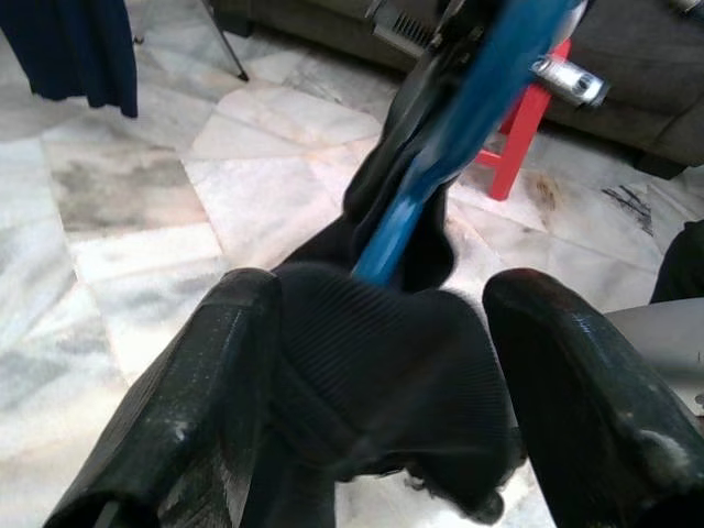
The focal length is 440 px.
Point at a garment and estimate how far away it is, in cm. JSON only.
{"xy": [72, 44], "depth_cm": 96.2}
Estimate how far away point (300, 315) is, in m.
0.102
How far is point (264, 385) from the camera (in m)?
0.079
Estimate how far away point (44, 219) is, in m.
1.002
